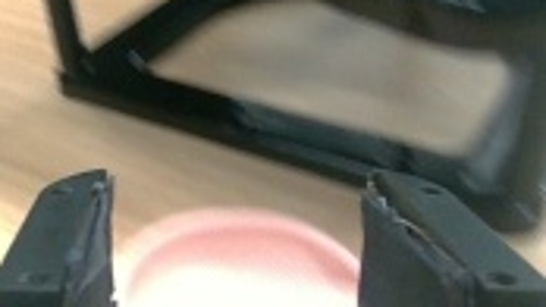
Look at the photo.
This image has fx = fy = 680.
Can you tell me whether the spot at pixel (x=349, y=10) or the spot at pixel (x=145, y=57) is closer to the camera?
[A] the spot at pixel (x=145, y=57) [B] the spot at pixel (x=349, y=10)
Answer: B
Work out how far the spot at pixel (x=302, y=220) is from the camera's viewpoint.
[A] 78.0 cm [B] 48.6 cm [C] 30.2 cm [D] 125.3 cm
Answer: C
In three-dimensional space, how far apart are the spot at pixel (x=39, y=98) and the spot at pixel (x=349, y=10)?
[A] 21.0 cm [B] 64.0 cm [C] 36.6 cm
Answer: A
